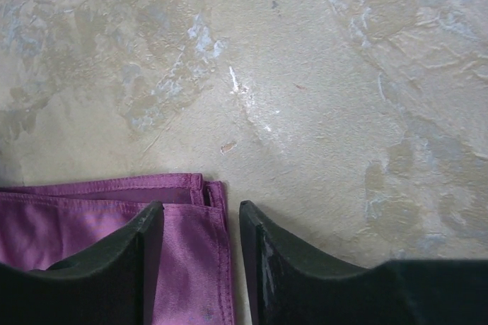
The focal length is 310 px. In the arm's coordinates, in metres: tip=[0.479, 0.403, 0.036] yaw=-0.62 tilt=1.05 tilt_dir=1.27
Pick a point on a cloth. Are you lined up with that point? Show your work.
Cloth: at (30, 225)
Going straight down, the gripper lands at: (209, 205)
Error right in the picture ~ -0.148 m
Error up in the picture ~ -0.018 m
Picture right, in the arm's axes = (cos(yaw), sin(yaw)) = (cos(-0.62), sin(-0.62)) = (0.814, -0.581)
Picture up, in the arm's axes = (-sin(yaw), cos(yaw)) = (0.581, 0.814)
Move = error right * picture right + error up * picture up = -0.148 * (0.814, -0.581) + (-0.018) * (0.581, 0.814) = (-0.131, 0.071) m
New position = tip + move = (0.479, 0.403) + (-0.131, 0.071) = (0.348, 0.474) m
Distance to move = sqrt((-0.131)**2 + 0.071**2) = 0.149 m
Lined up (within 0.02 m)? 0.149 >= 0.02, so no
